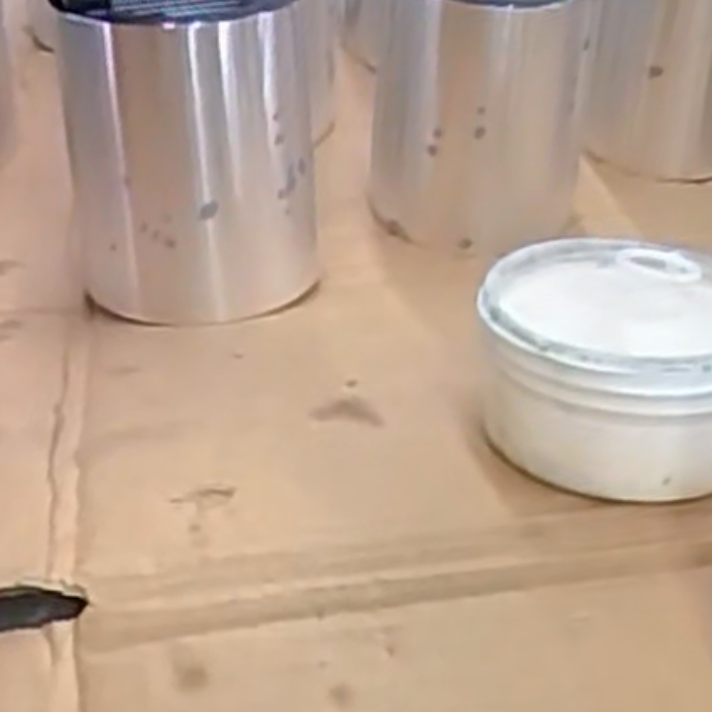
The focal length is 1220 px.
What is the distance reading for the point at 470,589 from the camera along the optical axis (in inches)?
11.90

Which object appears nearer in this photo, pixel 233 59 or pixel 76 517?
pixel 76 517

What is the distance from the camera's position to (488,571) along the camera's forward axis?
12.00 inches

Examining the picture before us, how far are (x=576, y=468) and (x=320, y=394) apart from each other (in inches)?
3.60

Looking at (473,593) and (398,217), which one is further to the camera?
(398,217)

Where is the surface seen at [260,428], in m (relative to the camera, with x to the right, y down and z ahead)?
(-0.027, 0.021, 0.354)

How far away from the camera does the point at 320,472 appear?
1.094ft

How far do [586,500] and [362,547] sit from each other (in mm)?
61

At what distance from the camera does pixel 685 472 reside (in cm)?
31.3

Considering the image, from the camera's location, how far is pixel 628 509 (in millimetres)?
317

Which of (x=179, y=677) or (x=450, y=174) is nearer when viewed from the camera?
(x=179, y=677)

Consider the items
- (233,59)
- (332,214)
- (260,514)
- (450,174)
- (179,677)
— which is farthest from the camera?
(332,214)

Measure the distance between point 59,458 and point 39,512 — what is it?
0.086ft

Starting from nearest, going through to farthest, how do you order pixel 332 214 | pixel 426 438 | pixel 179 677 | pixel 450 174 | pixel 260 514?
pixel 179 677
pixel 260 514
pixel 426 438
pixel 450 174
pixel 332 214

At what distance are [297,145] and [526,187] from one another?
0.106 meters

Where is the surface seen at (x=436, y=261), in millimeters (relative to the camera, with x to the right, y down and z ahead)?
(34, -39, 507)

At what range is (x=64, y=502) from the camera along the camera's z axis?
327mm

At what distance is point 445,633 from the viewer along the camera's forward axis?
296mm

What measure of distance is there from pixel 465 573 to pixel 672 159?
0.327 metres

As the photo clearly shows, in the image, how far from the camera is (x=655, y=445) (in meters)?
0.307

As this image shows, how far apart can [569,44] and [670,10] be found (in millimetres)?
102

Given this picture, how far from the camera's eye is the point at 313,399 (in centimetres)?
37.1

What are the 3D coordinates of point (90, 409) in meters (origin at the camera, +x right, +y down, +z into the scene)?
(-0.080, 0.016, 0.377)
